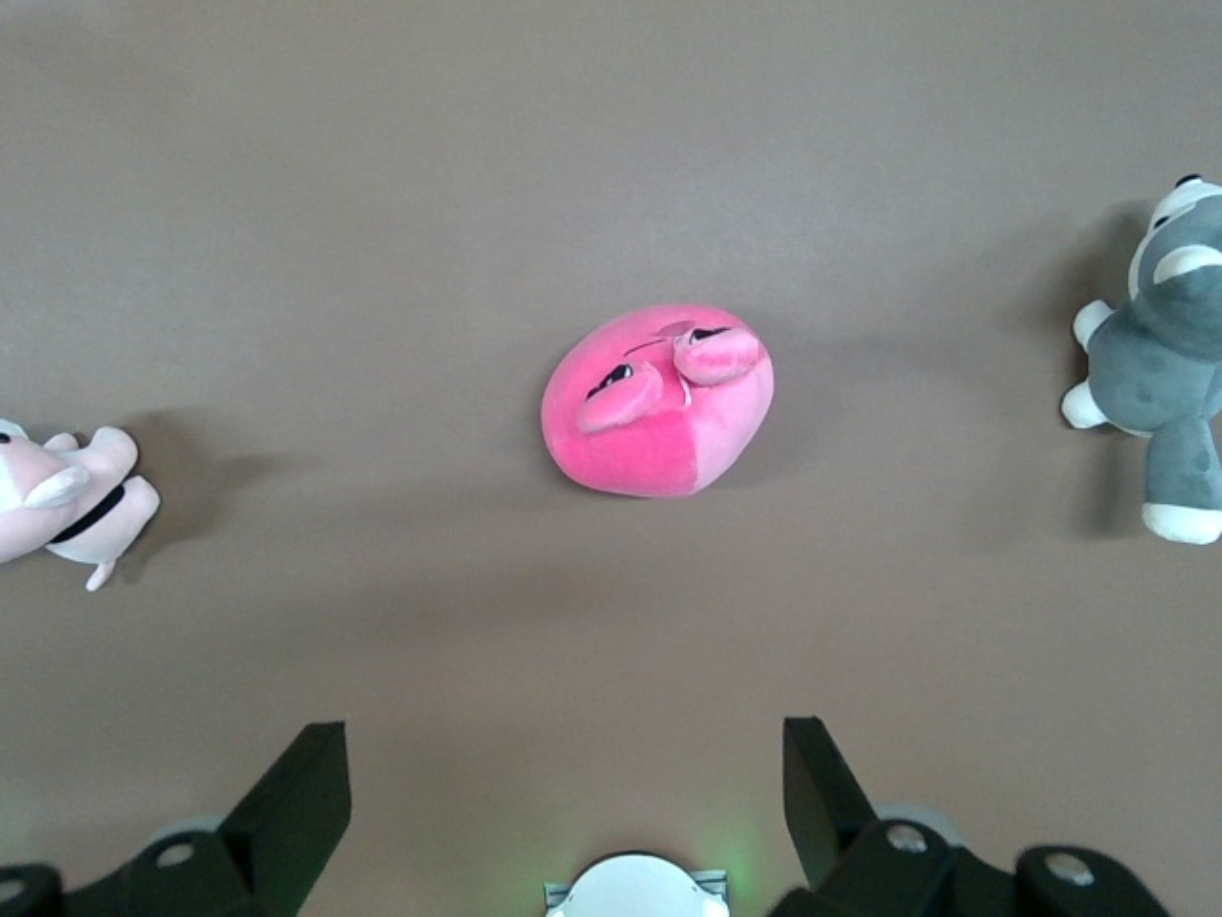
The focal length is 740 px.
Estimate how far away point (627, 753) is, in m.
0.722
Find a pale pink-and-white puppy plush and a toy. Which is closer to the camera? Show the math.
Pale pink-and-white puppy plush: pixel (69, 497), depth ≈ 56.7 cm
Toy: pixel (659, 400), depth ≈ 51.0 cm
Comparison: 51.0 < 56.7
Closer: toy
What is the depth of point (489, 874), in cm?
74.7
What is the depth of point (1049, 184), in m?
0.632
